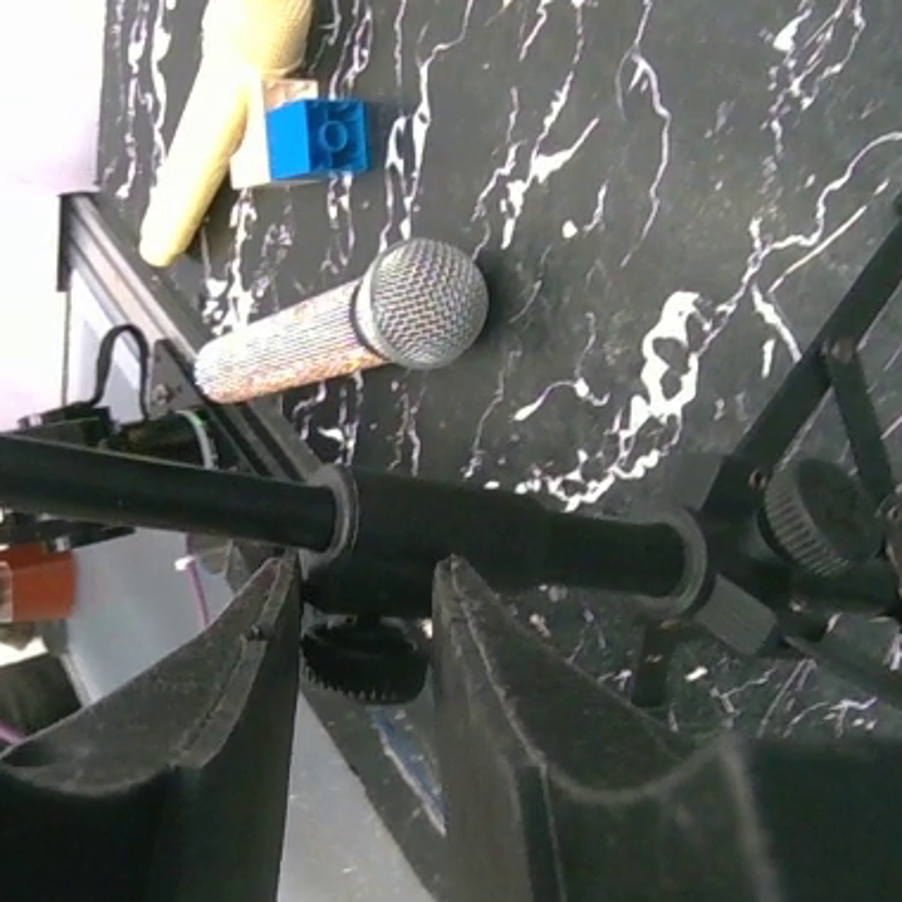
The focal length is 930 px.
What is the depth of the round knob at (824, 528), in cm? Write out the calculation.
Real size ~ 2.1 cm
Edges: (792, 463), (844, 567)
Size in pixels = sqrt((844 - 792)**2 + (567 - 463)**2) = 116 px
Depth = focal length * real size / size in pixels = 930 * 2.1 / 116 = 16.8 cm
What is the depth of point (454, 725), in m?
0.107
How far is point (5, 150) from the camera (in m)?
0.743
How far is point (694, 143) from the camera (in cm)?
28.9
